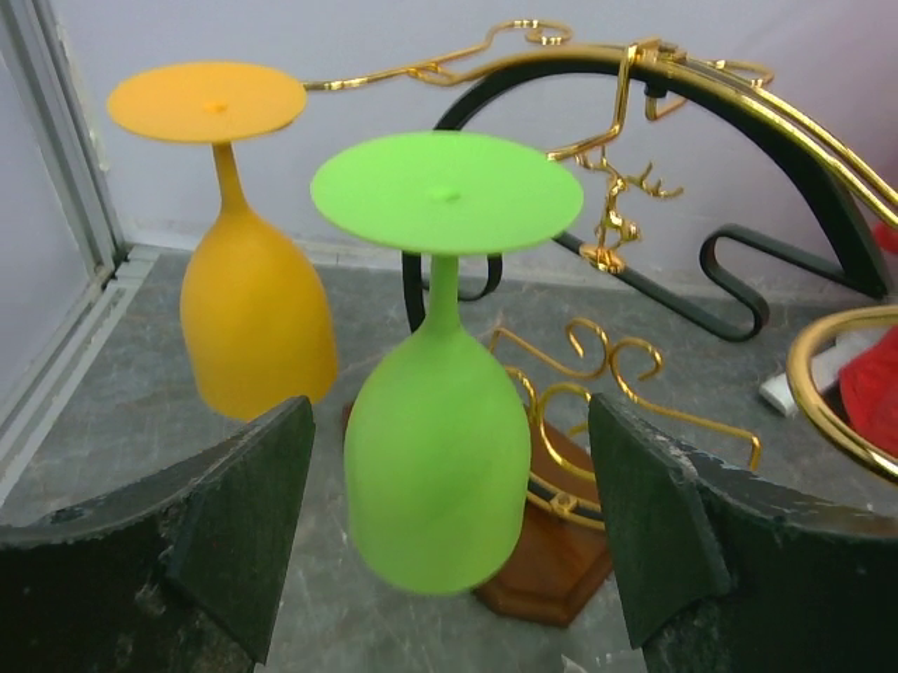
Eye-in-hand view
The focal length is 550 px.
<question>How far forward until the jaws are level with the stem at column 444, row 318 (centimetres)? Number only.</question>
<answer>3.6</answer>
